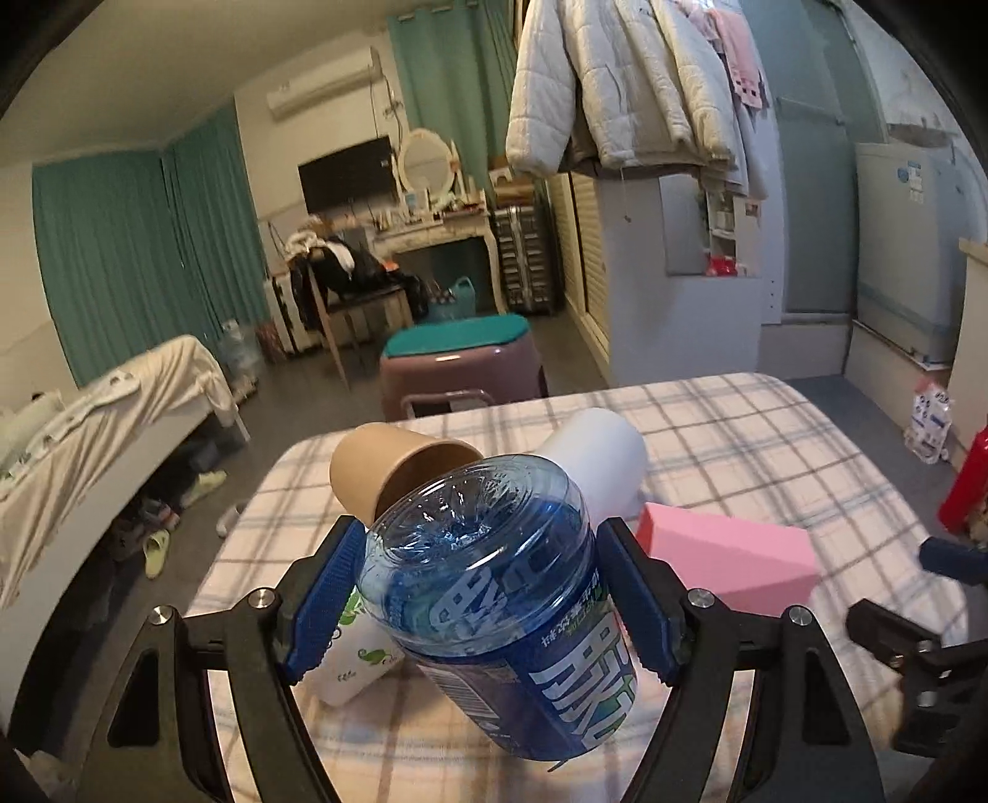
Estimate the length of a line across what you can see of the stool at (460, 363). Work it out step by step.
Real span ≈ 32.0 cm
Edges: (380, 376), (537, 352)
Apparent span = √((537 − 380)² + (376 − 352)²) = 159 px
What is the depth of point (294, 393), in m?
2.010
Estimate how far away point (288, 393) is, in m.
2.027
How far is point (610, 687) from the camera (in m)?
0.089
